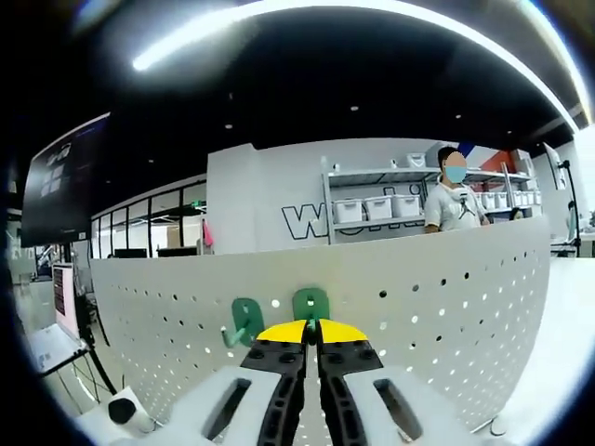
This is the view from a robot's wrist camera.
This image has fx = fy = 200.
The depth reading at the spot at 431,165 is 7.0ft.
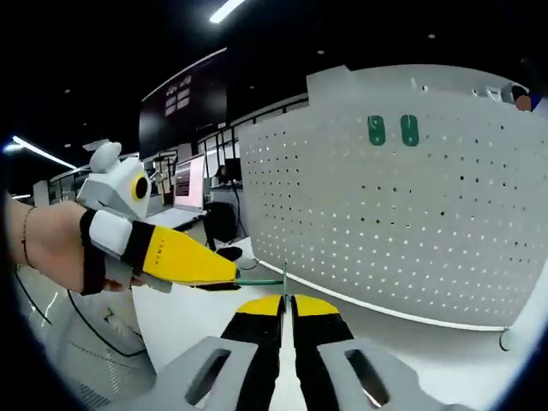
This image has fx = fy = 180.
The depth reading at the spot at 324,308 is 0.3ft.
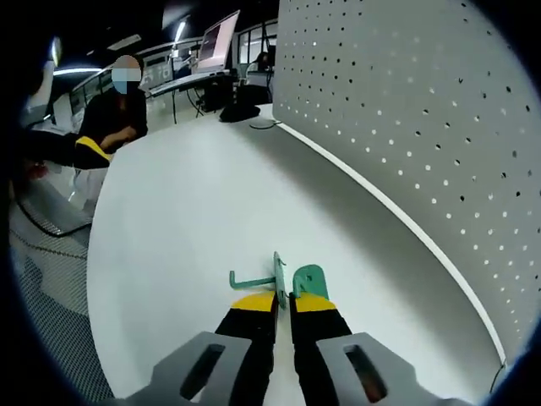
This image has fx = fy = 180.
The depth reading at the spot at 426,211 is 0.5ft.
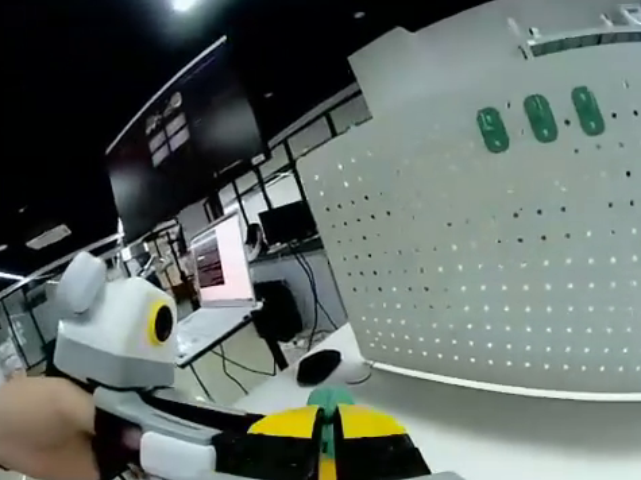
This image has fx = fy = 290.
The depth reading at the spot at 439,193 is 1.0ft.
